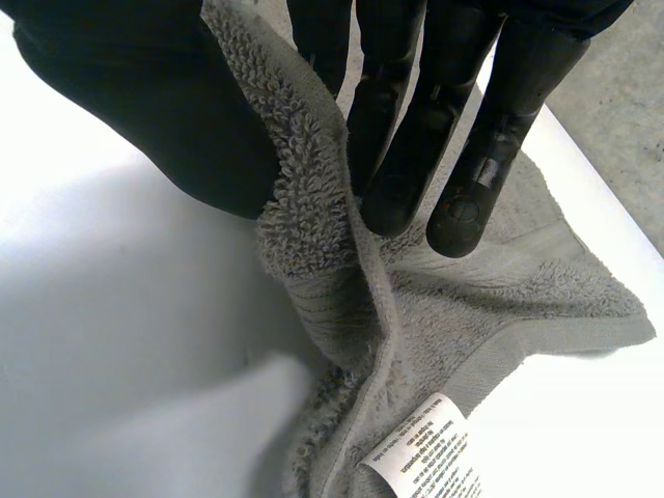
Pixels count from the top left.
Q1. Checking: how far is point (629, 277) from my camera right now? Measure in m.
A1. 0.461 m, roughly.

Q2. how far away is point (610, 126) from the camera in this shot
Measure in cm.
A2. 57.8 cm, roughly.

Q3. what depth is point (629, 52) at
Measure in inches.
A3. 21.6 in or so.

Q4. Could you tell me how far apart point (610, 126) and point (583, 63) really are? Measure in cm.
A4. About 9.9 cm apart.

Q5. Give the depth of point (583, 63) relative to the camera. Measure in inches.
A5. Somewhere near 23.1 in.

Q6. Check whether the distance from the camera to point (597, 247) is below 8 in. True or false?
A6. false

